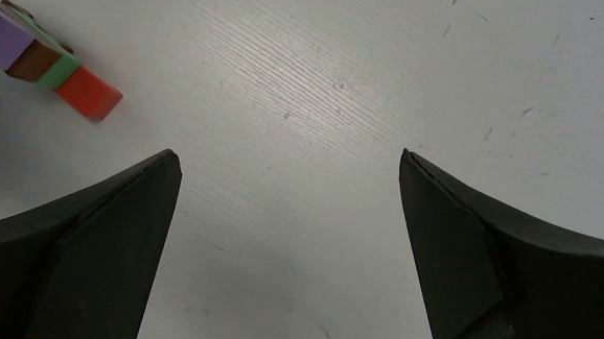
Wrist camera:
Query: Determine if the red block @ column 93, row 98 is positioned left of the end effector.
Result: yes
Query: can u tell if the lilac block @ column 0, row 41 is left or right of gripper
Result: The answer is left.
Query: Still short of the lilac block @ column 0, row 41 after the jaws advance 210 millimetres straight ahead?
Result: no
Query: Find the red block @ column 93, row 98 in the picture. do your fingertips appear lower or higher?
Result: The fingertips are lower in the picture.
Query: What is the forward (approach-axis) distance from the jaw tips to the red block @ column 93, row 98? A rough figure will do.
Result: About 14 centimetres, forward only.
